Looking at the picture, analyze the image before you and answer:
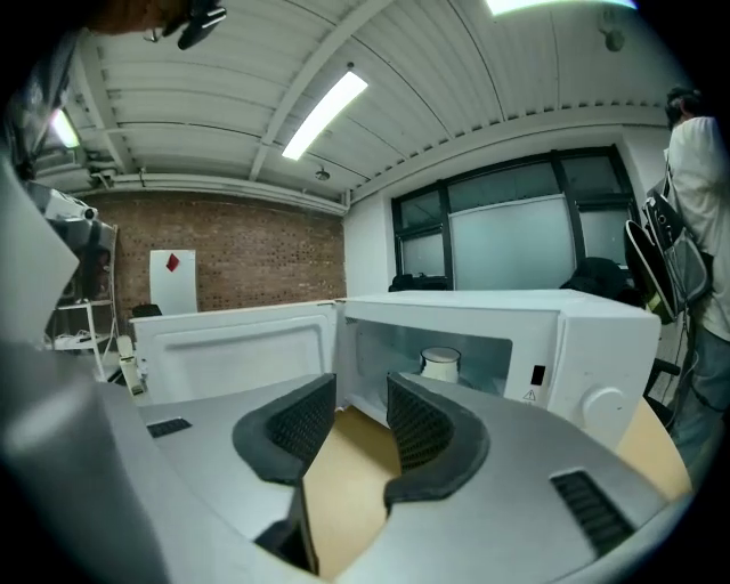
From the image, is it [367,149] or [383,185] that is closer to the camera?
[367,149]

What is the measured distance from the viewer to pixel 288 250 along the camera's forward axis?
112.02 inches

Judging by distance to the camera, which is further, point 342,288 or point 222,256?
point 342,288

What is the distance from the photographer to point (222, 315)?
8.66 inches

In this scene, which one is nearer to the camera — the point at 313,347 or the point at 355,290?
the point at 313,347

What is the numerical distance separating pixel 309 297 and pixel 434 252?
233.6cm

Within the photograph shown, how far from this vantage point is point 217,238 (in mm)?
2039

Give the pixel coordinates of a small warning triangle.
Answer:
(529,396)

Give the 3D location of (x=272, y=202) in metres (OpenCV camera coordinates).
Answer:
(-1.601, -1.487, 2.596)

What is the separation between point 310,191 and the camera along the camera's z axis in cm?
307.1

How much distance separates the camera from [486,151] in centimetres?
157.8

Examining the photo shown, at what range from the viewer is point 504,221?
1.865m

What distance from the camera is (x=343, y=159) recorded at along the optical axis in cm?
223.5

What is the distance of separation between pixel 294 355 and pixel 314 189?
353.2 centimetres

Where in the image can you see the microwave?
(592, 331)

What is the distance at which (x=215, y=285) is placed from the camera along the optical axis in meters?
2.037

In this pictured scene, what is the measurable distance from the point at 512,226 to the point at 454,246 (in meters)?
0.878

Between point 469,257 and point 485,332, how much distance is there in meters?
2.560

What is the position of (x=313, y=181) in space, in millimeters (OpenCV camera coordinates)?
(-931, -1929, 2767)
